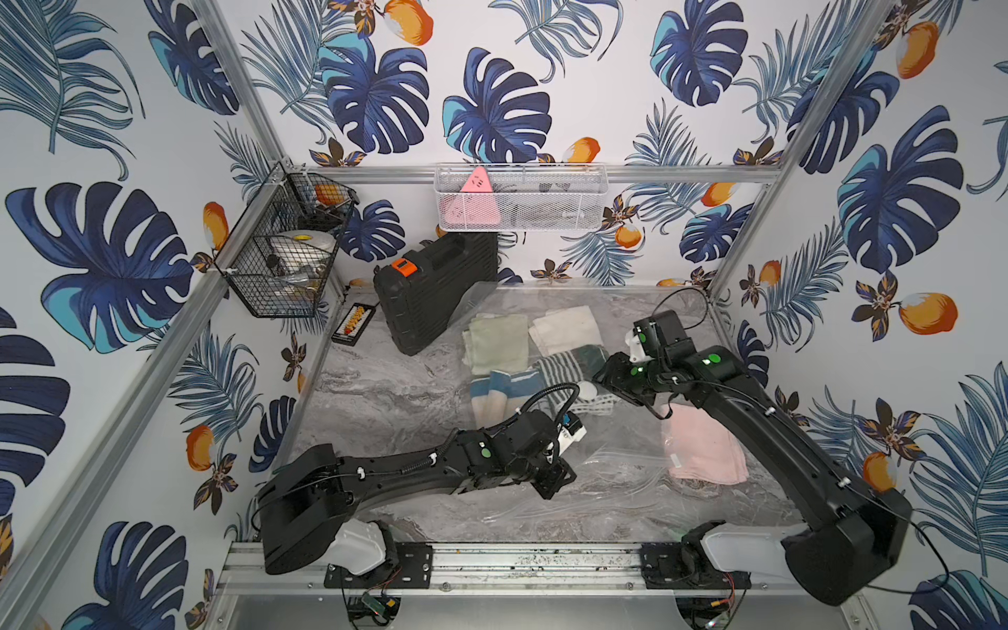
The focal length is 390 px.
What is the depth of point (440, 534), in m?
0.80
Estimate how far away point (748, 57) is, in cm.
77.4
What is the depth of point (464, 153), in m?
0.93
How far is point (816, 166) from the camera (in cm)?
86.2
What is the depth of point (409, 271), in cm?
89.3
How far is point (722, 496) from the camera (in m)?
0.84
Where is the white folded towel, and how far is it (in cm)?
(561, 329), 111.8 cm
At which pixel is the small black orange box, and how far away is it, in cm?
(349, 330), 111.1 cm
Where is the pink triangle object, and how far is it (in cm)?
(476, 203), 90.6 cm
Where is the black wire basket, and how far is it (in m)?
(277, 261), 0.857 m
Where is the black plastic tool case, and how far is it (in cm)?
(421, 292), 93.1 cm
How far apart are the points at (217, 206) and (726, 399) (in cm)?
93.5
